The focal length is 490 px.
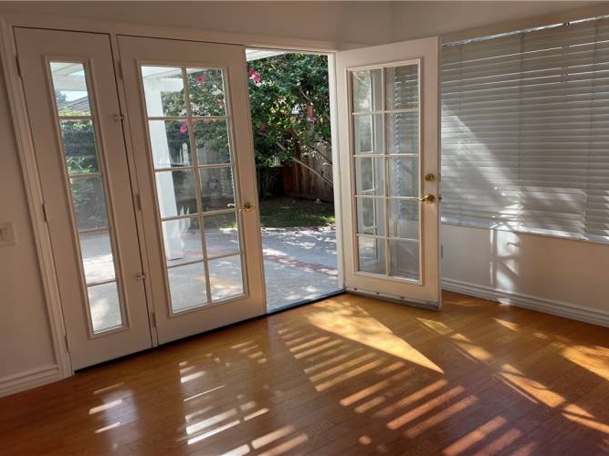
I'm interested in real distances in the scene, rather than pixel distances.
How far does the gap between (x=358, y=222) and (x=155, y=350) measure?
1849mm

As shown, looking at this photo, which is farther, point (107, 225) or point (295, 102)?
point (295, 102)

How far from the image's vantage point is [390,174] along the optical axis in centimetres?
376

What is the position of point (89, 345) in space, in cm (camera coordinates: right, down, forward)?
(-135, 73, 308)

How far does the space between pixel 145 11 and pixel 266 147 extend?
4.82 meters

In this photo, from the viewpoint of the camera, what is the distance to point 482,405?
241 centimetres

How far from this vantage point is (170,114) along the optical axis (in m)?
3.19

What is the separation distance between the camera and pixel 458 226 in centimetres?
399

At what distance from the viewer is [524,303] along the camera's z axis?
364cm

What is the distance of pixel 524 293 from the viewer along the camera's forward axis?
3.65 metres

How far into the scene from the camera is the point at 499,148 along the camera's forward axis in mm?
3630

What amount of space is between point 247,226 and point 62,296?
50.3 inches

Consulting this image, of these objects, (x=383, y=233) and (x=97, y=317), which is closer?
(x=97, y=317)

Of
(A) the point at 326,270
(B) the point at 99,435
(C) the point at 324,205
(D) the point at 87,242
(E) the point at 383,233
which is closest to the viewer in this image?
(B) the point at 99,435

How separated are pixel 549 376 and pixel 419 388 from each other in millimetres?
737

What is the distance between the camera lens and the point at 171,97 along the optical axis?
3177 millimetres

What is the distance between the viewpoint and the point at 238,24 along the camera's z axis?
132 inches

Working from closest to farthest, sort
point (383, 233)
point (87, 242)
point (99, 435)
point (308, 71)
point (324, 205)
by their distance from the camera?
point (99, 435)
point (87, 242)
point (383, 233)
point (308, 71)
point (324, 205)

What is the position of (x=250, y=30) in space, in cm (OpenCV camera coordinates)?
(-37, -138, 340)

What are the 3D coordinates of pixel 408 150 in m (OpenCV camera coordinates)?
(0.81, -0.61, 3.74)

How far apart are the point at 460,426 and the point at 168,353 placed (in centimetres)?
191

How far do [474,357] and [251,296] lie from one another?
1653 mm

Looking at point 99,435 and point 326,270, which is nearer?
point 99,435
